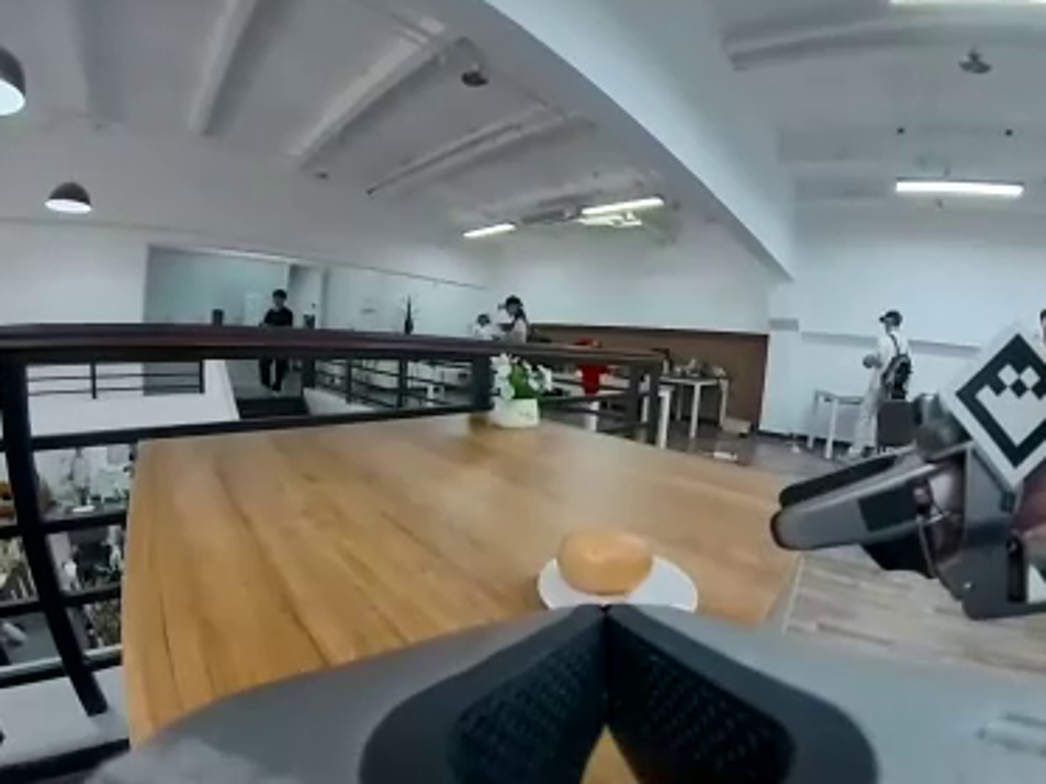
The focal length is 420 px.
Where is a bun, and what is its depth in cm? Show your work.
Position in the image: (600, 560)
Endpoints: (558, 563), (650, 563)
Apparent span = 650 - 558 = 92 px
True span ~ 8.6 cm
Distance = focal length * true span / apparent span = 420 * 8.6 / 92 = 39.3 cm
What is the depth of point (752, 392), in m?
5.186
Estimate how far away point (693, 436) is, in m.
4.911
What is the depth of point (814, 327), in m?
4.666
